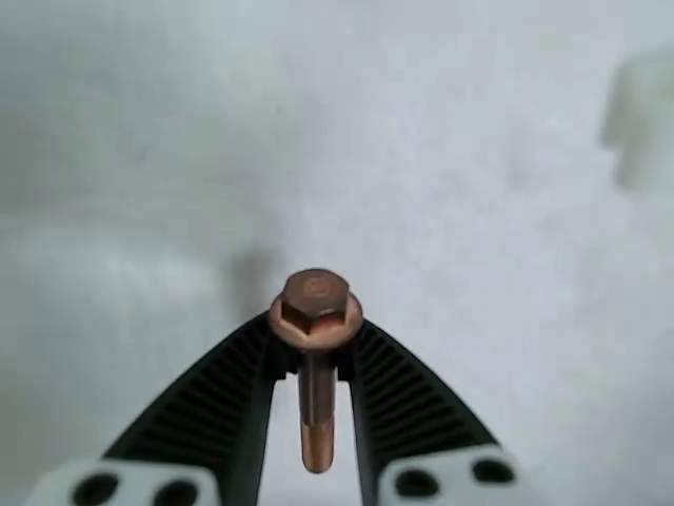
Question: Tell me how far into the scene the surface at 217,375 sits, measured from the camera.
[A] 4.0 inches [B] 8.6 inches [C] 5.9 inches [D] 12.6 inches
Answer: A

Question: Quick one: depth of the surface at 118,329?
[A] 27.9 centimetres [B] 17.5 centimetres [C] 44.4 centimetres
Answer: B

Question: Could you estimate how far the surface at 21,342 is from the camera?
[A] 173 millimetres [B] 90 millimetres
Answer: A

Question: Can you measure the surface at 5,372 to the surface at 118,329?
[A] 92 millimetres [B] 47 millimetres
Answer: B

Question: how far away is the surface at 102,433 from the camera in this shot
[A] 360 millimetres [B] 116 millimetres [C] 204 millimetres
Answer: C

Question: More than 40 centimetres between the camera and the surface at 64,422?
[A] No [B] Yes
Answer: A

